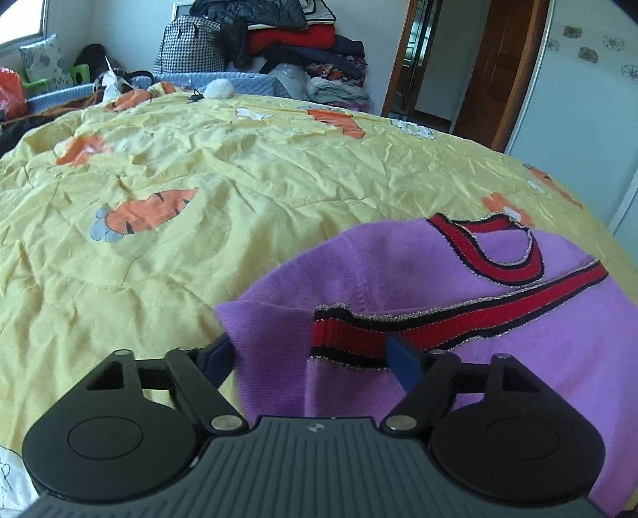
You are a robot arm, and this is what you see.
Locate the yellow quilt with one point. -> [199, 167]
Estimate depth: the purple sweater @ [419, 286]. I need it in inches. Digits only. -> 7.7
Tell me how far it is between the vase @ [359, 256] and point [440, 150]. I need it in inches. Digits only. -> can't see any vase
